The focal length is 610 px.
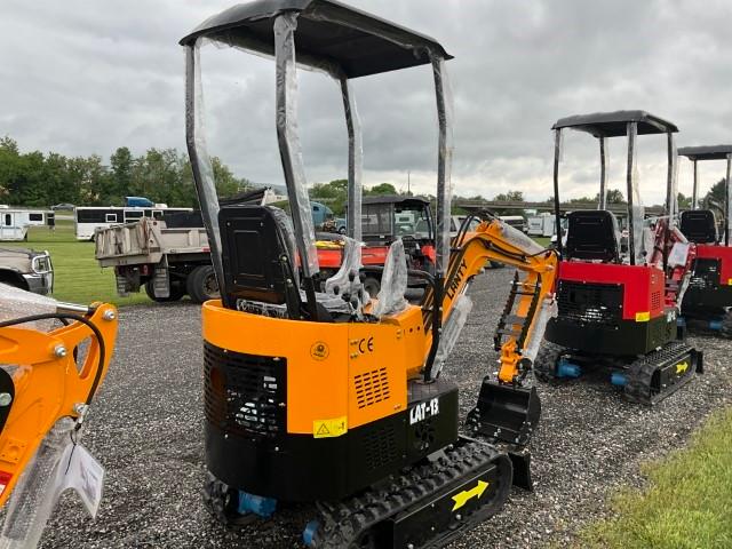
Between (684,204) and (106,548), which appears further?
(684,204)

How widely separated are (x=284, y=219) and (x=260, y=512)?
184cm

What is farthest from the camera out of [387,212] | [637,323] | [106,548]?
[387,212]

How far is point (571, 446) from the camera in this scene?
5.38 metres

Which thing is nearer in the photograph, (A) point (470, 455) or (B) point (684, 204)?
(A) point (470, 455)

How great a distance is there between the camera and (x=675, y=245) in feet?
28.0

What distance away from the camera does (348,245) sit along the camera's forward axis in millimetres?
3766

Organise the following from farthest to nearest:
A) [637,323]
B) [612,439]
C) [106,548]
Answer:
1. [637,323]
2. [612,439]
3. [106,548]

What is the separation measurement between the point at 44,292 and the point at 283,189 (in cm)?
858

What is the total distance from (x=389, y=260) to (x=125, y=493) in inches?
110

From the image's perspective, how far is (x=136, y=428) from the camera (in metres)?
5.91

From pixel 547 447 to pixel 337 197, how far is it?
2.85 metres

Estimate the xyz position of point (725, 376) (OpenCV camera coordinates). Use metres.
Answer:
(4.57, 1.30, 7.71)

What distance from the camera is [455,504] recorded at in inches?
147

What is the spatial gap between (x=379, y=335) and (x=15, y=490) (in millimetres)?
1863

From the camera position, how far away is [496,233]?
525 cm

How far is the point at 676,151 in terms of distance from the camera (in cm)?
769

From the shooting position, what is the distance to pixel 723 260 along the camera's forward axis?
965 centimetres

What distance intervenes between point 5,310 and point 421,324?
2349mm

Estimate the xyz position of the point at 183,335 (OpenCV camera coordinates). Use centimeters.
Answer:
(-314, 105, 1045)

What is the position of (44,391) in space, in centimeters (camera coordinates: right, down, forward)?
(-139, 51, 262)

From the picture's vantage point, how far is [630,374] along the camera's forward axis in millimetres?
6660
